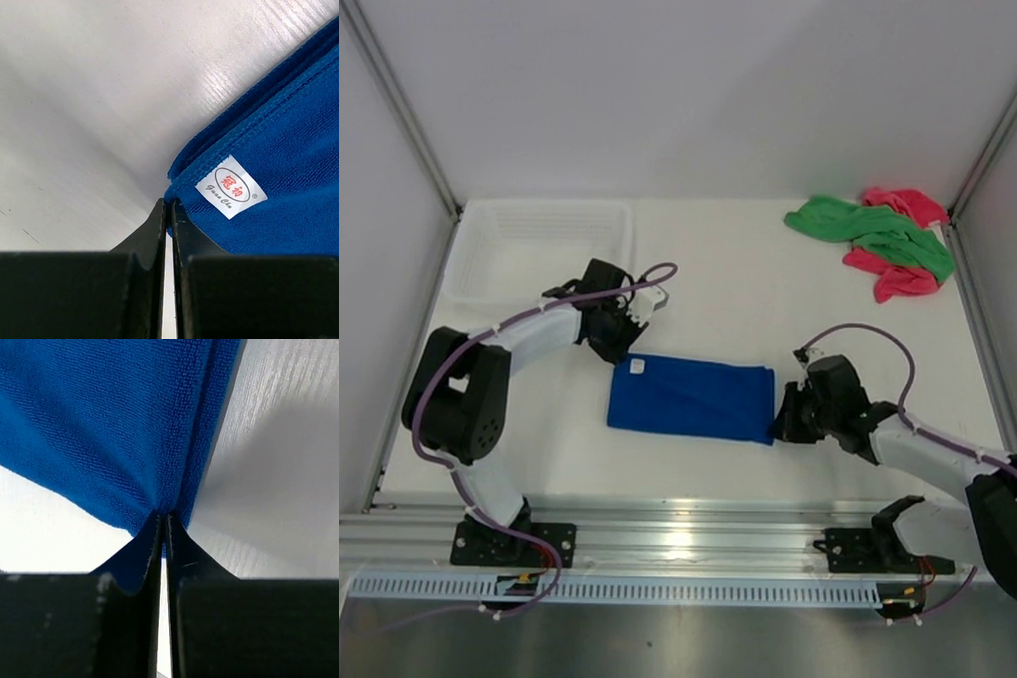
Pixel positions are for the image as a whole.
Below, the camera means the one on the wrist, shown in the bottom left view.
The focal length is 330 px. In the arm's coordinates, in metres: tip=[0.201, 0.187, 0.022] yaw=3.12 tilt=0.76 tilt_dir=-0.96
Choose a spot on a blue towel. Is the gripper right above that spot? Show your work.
Blue towel: at (63, 383)
Going straight down, the gripper lands at: (169, 509)
Offset right in the image ≈ -0.058 m
Offset up in the image ≈ 0.055 m
Image right, in the arm's axes = (cos(yaw), sin(yaw)) = (cos(3.12), sin(3.12)) = (-1.000, 0.022)
Image up, in the arm's axes = (-sin(yaw), cos(yaw)) = (-0.022, -1.000)
Move = offset right × image right + offset up × image up = -0.058 × (-1.000, 0.022) + 0.055 × (-0.022, -1.000) = (0.057, -0.056) m
Goal = tip + move = (0.201, 0.187) + (0.057, -0.056) = (0.258, 0.131) m
Length of the move = √(0.057² + (-0.056)²) = 0.080 m
Lined up (within 0.02 m)? 0.080 ≥ 0.02, so no
